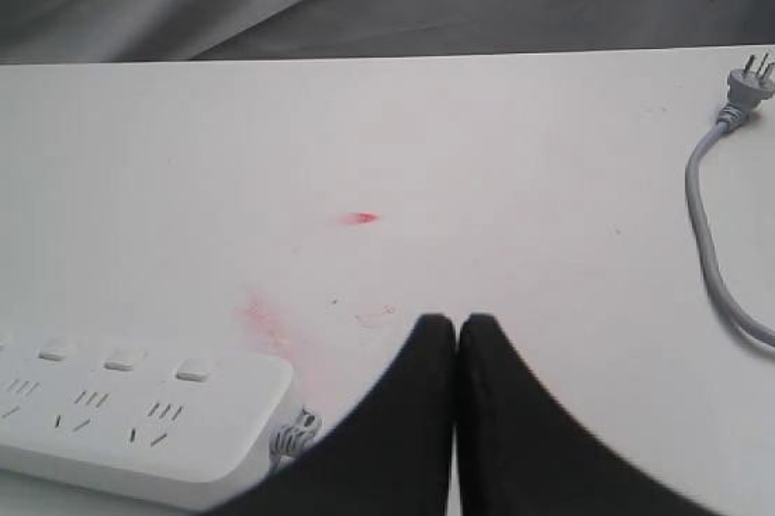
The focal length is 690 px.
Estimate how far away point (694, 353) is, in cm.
35.0
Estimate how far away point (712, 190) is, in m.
0.46
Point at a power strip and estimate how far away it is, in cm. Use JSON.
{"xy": [144, 423], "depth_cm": 31.1}
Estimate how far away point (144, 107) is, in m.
0.70
